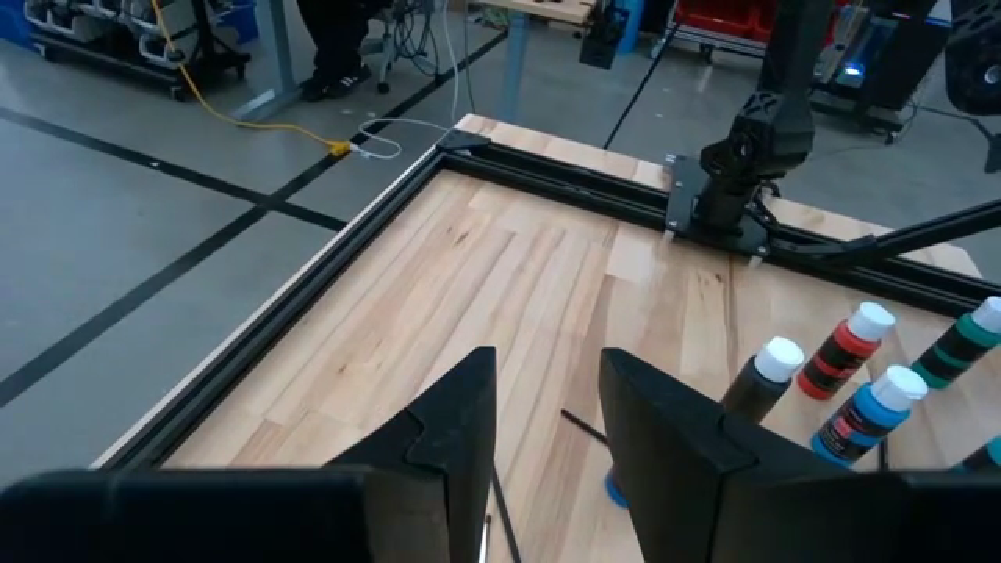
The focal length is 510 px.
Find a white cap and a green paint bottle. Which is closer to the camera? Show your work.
White cap: pixel (779, 358), depth ≈ 36.3 cm
Green paint bottle: pixel (972, 337), depth ≈ 45.9 cm
Depths: 36.3 < 45.9
Closer to the camera: white cap
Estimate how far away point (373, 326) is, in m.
0.463
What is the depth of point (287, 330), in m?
0.441
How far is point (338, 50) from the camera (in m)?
2.599
